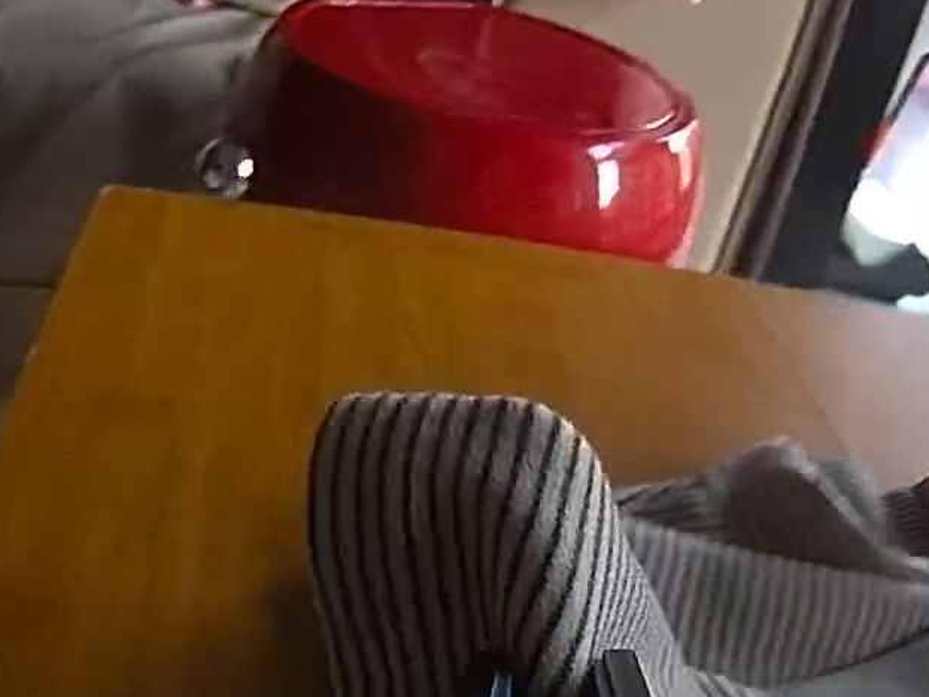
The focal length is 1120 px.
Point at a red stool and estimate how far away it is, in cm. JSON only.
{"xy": [445, 112], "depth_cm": 47.4}
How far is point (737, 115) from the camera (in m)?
0.831
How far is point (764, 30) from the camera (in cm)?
79.4
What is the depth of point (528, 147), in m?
0.487
